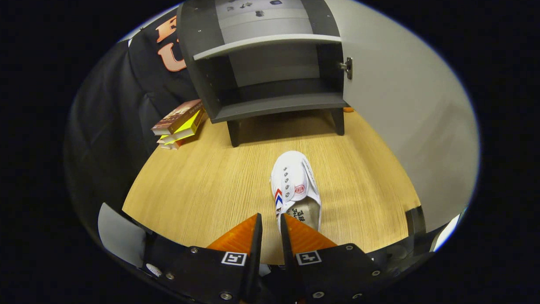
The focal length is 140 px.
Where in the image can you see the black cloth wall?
(114,103)

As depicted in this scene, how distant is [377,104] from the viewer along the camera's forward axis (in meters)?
0.179

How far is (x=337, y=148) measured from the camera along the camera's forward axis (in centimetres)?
35.6

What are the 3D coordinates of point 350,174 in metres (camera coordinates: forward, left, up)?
(0.291, -0.186, -0.058)

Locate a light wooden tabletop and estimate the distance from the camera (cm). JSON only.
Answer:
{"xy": [197, 186], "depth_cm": 35.1}

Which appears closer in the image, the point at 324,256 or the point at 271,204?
the point at 324,256

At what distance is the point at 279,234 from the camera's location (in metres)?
0.230

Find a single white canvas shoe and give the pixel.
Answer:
(295, 186)

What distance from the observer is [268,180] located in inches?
12.91

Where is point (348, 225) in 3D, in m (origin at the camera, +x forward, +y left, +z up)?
(0.209, -0.151, -0.160)

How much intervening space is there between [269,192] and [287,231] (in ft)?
0.662

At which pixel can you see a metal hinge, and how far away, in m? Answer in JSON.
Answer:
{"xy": [347, 67], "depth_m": 0.234}

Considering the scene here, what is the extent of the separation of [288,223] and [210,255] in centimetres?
8.0

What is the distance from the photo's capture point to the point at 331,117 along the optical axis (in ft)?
1.547

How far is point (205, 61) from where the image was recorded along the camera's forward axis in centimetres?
28.8

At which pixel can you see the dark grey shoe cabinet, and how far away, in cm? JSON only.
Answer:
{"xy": [267, 59], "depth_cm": 48.6}

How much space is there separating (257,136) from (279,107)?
0.512 feet

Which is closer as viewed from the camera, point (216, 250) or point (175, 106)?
point (216, 250)

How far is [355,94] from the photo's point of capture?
24.7 cm

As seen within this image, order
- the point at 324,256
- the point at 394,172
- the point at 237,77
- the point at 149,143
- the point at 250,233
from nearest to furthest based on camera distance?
the point at 324,256, the point at 250,233, the point at 394,172, the point at 237,77, the point at 149,143

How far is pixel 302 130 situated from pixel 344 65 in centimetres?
26.3

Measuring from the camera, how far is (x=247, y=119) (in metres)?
0.554
